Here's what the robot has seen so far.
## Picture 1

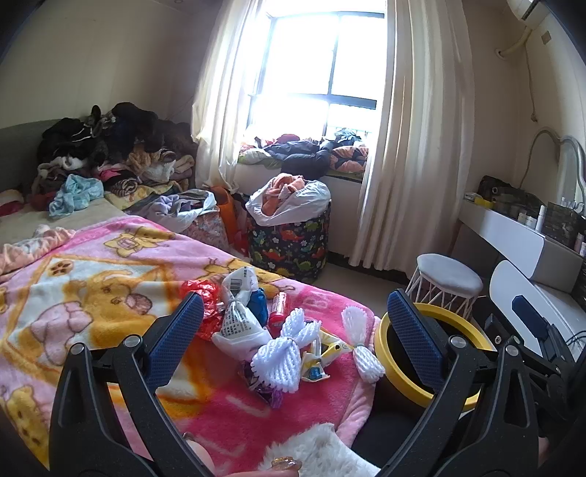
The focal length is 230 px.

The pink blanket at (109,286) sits 34cm from the camera.
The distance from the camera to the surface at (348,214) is 151cm.
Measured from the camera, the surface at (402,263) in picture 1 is 141cm away.
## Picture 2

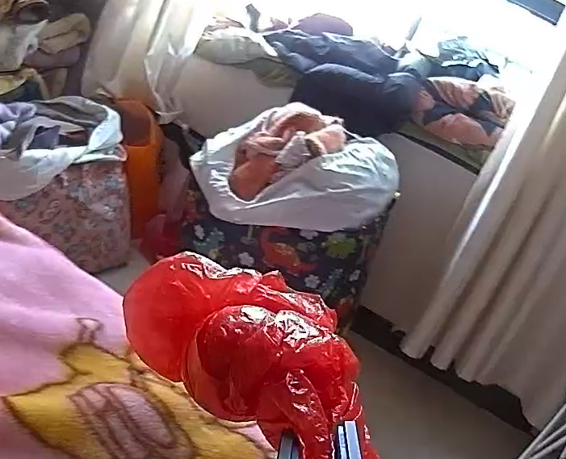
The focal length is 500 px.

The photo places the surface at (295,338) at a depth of 13cm.
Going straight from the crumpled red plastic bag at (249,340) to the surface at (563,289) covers 133cm.
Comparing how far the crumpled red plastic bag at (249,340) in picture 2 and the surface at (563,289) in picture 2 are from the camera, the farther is the surface at (563,289) in picture 2.
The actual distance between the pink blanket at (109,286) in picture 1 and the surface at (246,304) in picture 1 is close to 30cm.
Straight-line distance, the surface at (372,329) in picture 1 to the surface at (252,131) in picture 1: 212cm.
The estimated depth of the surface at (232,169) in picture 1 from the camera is 176cm.
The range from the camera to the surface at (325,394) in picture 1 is 24cm.
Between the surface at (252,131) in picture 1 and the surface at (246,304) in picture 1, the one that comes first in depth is the surface at (246,304) in picture 1.
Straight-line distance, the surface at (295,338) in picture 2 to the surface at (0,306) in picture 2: 35cm.
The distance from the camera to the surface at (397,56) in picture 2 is 150cm.
